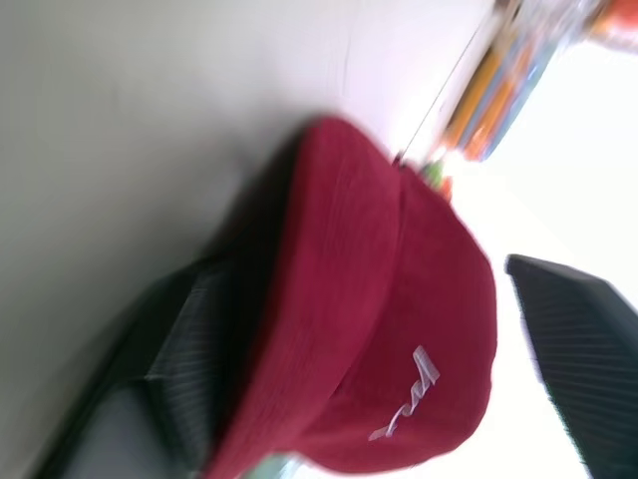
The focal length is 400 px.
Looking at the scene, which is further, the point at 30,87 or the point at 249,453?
the point at 249,453

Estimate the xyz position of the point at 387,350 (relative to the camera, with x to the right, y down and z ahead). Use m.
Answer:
(0.025, 0.038, 0.136)

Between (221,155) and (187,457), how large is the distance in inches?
2.12

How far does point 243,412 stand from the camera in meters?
0.074

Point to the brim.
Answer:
(324,289)

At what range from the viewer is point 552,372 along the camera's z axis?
0.260ft

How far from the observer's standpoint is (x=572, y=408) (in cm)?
7.3

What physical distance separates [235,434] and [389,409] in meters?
0.082

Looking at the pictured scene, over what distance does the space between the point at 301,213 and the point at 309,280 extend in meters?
0.014

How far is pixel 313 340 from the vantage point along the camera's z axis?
8.3cm

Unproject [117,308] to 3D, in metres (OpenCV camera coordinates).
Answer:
(-0.036, 0.013, 0.073)

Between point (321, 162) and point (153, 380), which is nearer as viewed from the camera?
point (153, 380)

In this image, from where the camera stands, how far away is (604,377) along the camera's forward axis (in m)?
0.066

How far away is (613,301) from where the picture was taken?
6.9 centimetres

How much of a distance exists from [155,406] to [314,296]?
0.115 ft

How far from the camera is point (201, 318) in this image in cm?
6.8

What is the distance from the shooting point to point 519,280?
0.314 ft

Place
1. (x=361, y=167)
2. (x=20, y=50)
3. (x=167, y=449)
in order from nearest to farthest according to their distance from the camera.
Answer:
(x=20, y=50)
(x=167, y=449)
(x=361, y=167)
